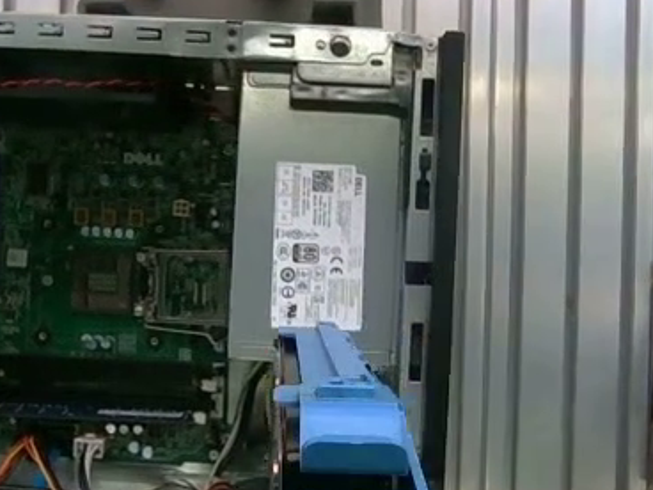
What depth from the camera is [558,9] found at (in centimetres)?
50.6

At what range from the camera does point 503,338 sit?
1.648 feet

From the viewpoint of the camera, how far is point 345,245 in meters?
0.33

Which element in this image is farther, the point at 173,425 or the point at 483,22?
the point at 483,22

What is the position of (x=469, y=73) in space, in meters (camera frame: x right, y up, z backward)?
(0.100, 0.121, -0.501)

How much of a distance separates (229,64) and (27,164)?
205 millimetres

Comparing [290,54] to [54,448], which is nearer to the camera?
[290,54]

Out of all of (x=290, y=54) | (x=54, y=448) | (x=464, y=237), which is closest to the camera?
(x=290, y=54)

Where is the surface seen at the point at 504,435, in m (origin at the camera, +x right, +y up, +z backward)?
(0.125, -0.134, -0.503)

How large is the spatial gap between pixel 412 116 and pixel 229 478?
0.27m

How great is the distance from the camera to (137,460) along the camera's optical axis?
0.46m

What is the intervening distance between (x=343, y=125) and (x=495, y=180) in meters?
0.20

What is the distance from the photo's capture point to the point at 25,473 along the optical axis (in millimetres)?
423

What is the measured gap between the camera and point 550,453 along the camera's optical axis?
0.51 metres

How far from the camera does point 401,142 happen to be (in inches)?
13.13

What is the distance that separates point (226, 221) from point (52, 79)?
172mm

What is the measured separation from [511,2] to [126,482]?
1.399 ft

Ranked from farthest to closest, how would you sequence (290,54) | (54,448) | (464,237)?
(464,237)
(54,448)
(290,54)

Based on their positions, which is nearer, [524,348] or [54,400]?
[54,400]

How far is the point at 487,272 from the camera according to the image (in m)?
0.50

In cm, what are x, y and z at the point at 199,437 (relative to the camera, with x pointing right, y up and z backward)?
(-8.5, -12.9, -46.7)

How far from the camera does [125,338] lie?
0.46 meters

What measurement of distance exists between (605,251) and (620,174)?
0.06m
